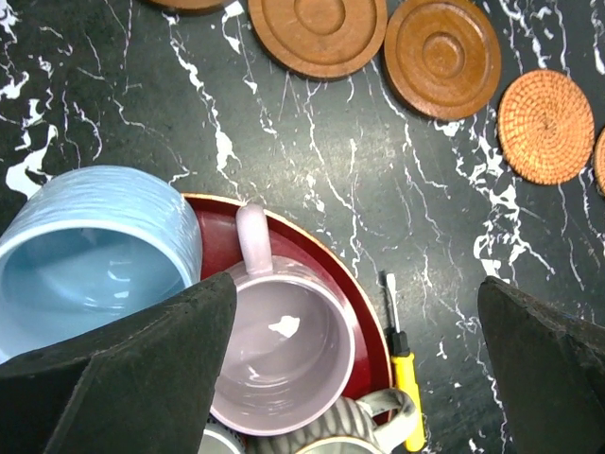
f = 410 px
(1) Give the distance from the end effector fingertips to the mauve cup @ (285, 345). Round it. Write numbers in words.
Solution: fifteen centimetres
(2) What's the distance from the claw tips to the light blue cup @ (82, 256)? Round it. Write numbers in words.
Solution: twenty centimetres
